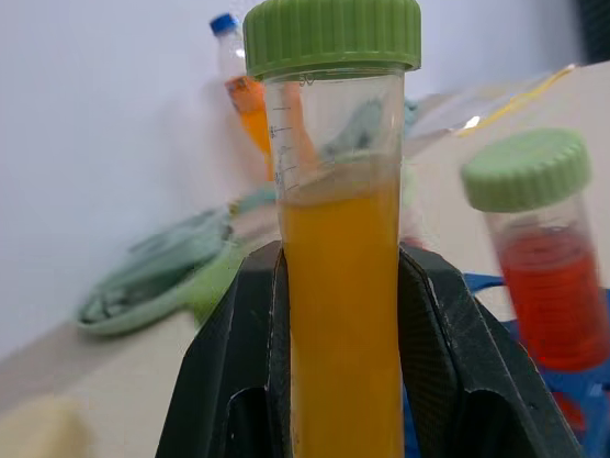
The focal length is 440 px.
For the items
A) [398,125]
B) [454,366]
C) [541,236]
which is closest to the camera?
[454,366]

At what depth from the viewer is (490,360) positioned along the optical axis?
0.062 metres

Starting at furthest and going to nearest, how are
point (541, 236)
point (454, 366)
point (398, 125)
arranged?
point (541, 236), point (398, 125), point (454, 366)

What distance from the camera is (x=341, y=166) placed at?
3.12 inches

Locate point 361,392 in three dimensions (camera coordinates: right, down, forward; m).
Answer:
(0.012, 0.033, 0.090)

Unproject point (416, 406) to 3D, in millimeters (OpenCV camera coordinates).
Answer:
(20, 31, 77)

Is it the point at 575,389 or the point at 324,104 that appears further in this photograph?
the point at 575,389

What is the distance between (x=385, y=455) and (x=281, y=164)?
0.068 metres

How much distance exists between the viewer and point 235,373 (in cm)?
6.1

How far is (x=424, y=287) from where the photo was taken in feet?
0.247

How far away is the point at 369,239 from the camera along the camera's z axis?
8.2cm

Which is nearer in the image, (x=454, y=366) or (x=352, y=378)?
(x=454, y=366)

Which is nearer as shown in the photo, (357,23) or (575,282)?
(357,23)

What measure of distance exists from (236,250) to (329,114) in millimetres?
436

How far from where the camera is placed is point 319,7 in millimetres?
69

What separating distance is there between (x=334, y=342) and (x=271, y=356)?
0.086 ft

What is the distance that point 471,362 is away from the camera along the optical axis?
0.200 feet

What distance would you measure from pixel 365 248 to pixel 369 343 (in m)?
0.019

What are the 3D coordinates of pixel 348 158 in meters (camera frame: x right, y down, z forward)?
(0.008, -0.013, 0.079)

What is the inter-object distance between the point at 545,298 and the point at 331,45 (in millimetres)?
110

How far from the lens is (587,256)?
0.131 meters

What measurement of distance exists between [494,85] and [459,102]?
6.7 cm

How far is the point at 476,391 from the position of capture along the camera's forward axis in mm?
59
